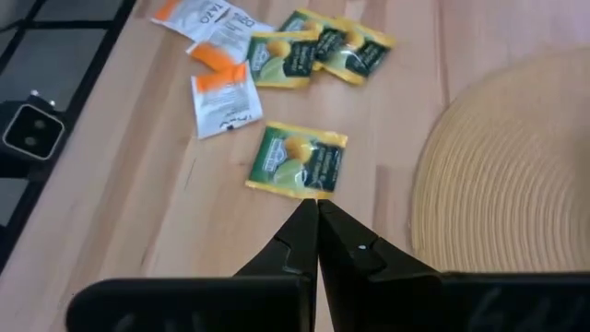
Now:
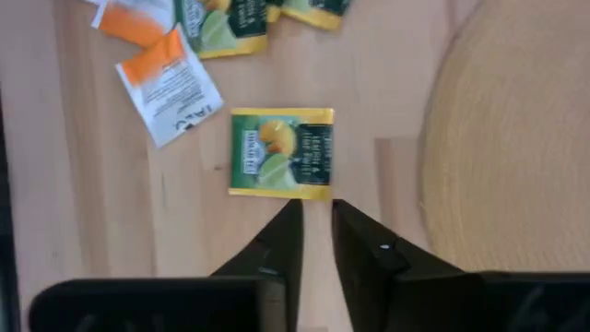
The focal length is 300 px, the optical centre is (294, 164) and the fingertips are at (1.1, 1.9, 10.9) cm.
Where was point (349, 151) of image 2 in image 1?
[355, 172]
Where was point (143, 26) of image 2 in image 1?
[221, 57]
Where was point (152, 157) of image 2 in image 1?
[192, 144]
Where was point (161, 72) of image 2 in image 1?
[223, 87]
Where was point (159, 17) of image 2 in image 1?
[235, 54]
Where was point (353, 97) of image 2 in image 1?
[365, 132]
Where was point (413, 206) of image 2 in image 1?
[402, 225]
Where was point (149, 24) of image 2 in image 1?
[226, 57]
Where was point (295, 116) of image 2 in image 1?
[316, 135]
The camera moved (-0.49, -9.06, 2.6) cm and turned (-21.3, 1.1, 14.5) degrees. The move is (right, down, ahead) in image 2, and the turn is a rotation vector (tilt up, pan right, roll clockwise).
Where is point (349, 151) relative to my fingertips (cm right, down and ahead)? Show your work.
Match in image 1: (355, 172)
Lens distortion: small
Without the rotation = (355, 172) rotated by (21.3, -1.1, -14.5) degrees = (338, 41)
Shift in y = 41 − 151 = -110 px
Pixels from centre = 41 − 164 = -123 px
Depth = (focal length × move down − pixels from centre × move ahead) ÷ shift = (300 × (-9.06) − (-123) × 2.6) ÷ (-110) = (-2718 − (-319.8)) ÷ (-110) = -2398.2 ÷ (-110) = 21.8 cm
Right of the camera = (x − centre x) × depth ÷ focal length = (349 − 294) × 21.8 ÷ 300 = 4.0 cm
Down from the camera = (y − centre y) × depth ÷ focal length = (151 − 164) × 21.8 ÷ 300 = -0.9 cm
Offset = (right, down, depth) − fingertips = (4.0, -0.9, 21.8) − (1.1, 1.9, 10.9) = (2.9, -2.8, 10.9) cm
Between the fingers? no
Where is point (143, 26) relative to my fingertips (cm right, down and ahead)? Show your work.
Match in image 1: (221, 57)
Lens distortion: small
Without the rotation = (221, 57) rotated by (21.3, -1.1, -14.5) degrees = (151, -65)
Shift in y = -65 − 26 = -91 px
Pixels from centre = -65 − 164 = -229 px
Depth = (focal length × move down − pixels from centre × move ahead) ÷ shift = (300 × (-9.06) − (-229) × 2.6) ÷ (-91) = (-2718 − (-595.4)) ÷ (-91) = -2122.6 ÷ (-91) = 23.3 cm
Right of the camera ≈ -11.9 cm
Down from the camera ≈ -10.9 cm
Offset = (right, down, depth) − fingertips = (-11.9, -10.9, 23.3) − (1.1, 1.9, 10.9) = (-13.0, -12.8, 12.4) cm
Between the fingers? no
